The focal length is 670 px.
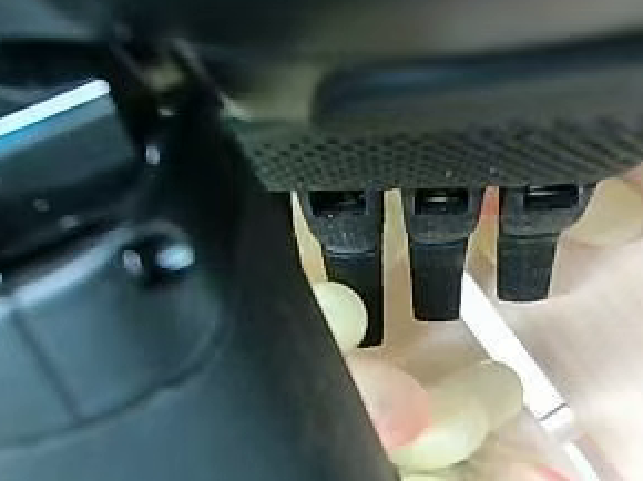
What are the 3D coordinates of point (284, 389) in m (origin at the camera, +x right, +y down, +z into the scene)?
(-0.004, 0.014, 0.063)

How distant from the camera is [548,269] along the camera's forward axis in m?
0.149

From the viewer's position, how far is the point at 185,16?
0.052 m

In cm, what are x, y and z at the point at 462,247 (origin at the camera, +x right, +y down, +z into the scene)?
(3.1, 0.2, 15.0)

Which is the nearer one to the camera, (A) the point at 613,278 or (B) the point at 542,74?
(B) the point at 542,74

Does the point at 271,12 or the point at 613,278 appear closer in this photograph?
the point at 271,12

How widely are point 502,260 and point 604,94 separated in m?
0.094

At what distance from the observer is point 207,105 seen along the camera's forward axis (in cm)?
6.1

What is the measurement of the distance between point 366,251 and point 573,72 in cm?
8.7

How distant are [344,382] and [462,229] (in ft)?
0.248

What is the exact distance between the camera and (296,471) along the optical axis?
0.063 m

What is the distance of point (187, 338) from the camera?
0.057m

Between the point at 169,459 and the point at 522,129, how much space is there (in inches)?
1.89

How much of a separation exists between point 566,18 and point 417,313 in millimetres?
113

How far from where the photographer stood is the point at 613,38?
0.056 meters

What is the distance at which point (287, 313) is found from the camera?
6.6cm

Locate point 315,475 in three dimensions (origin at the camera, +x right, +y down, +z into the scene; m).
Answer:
(-0.001, 0.023, 0.064)

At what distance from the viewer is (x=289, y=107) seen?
69 millimetres

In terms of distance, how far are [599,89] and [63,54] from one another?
0.142 feet

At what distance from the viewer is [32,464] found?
0.059m
